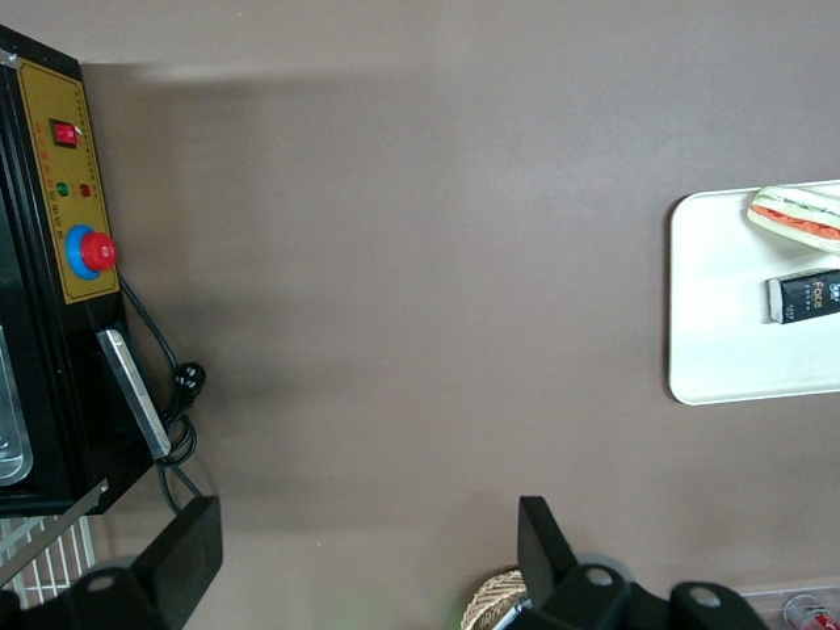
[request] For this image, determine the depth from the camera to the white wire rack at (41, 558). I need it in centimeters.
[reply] Approximately 63.5 cm.
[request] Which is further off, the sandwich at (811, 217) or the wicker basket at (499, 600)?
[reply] The wicker basket.
